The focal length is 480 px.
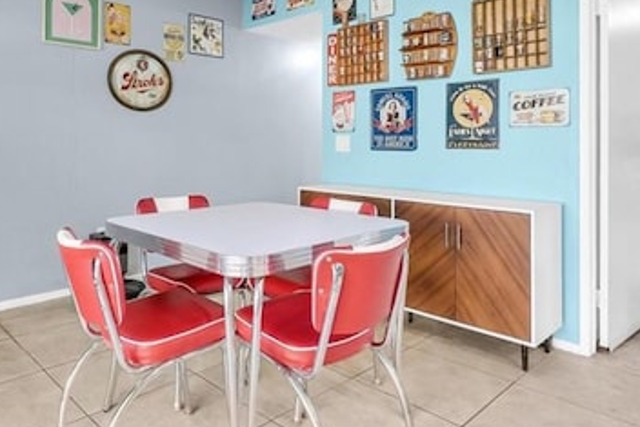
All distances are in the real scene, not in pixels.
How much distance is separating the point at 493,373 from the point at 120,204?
2.79m

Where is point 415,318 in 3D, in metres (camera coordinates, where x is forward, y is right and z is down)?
(3.41, 0.60, 0.66)

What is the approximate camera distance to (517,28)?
2.86 meters

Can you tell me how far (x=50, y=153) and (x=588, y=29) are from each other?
3493 millimetres

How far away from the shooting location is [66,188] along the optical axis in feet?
11.1

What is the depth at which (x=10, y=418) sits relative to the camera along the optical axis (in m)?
2.02

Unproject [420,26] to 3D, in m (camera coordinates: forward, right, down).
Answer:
(3.23, 0.67, -1.29)

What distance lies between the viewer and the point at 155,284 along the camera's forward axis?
230 centimetres

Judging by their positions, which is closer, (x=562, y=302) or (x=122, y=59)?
(x=562, y=302)

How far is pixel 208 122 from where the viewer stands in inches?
166

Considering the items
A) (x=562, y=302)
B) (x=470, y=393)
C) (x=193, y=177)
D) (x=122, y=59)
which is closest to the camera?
(x=470, y=393)

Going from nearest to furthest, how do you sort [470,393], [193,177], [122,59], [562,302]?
1. [470,393]
2. [562,302]
3. [122,59]
4. [193,177]

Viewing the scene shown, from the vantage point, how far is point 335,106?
12.6 feet

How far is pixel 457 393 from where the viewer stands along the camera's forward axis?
246 centimetres

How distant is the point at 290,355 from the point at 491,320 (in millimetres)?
1607

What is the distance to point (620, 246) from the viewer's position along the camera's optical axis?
9.81ft

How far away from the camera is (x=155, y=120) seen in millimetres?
3826

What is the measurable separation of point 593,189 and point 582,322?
0.72m

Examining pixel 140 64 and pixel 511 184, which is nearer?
pixel 511 184

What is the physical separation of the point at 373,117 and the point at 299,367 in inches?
96.6

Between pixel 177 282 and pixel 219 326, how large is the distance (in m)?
0.69

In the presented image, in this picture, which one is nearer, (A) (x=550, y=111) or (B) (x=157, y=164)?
(A) (x=550, y=111)

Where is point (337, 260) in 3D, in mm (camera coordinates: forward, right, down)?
(1351, 37, 119)
